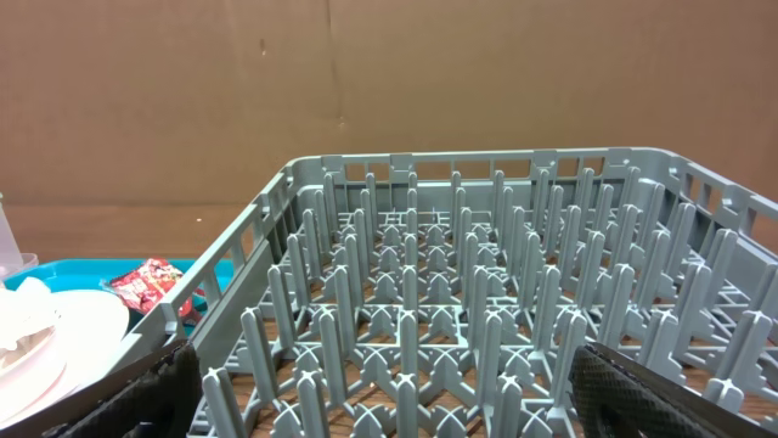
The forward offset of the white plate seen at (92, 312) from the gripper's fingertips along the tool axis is 23.0 cm.
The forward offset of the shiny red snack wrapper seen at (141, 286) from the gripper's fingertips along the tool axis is 26.7 cm.
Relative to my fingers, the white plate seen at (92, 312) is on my left.
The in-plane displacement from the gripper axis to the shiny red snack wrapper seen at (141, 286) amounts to 25.6 cm left and 16.4 cm down.
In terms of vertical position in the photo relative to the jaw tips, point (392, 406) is further down.
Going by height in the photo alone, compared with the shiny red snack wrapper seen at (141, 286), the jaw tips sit lower.
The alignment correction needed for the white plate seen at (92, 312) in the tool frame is 28.3 cm left and 16.8 cm down.
